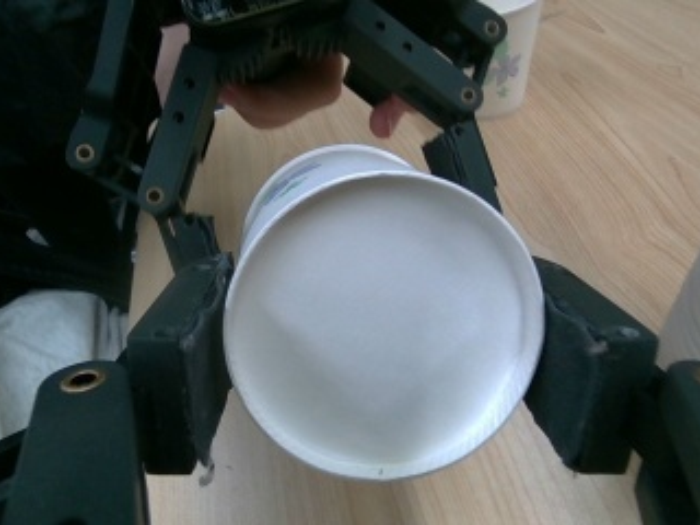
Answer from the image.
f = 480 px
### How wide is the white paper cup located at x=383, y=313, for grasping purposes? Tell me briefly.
For the white paper cup located at x=383, y=313, the width is 5.1 cm.

